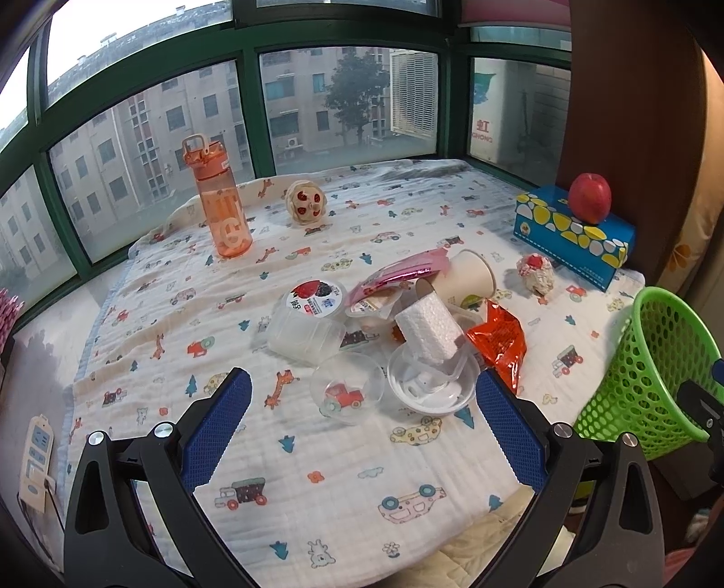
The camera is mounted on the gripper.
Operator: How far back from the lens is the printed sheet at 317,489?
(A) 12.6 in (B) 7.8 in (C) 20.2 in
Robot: B
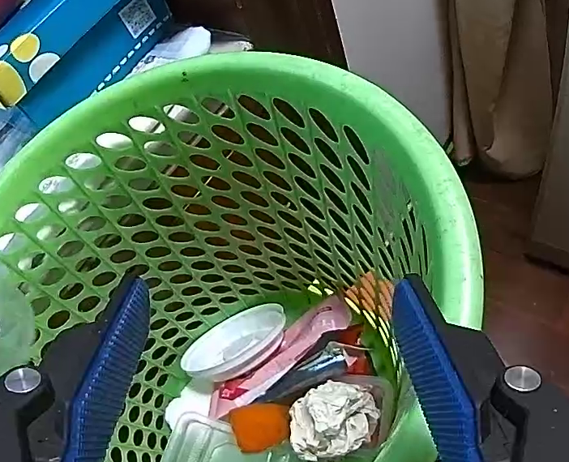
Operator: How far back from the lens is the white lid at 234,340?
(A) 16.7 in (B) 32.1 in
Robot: A
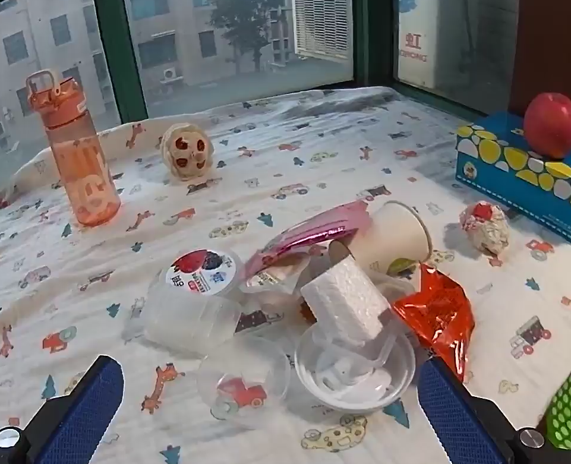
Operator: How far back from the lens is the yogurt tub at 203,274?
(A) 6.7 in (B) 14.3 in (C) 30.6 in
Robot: B
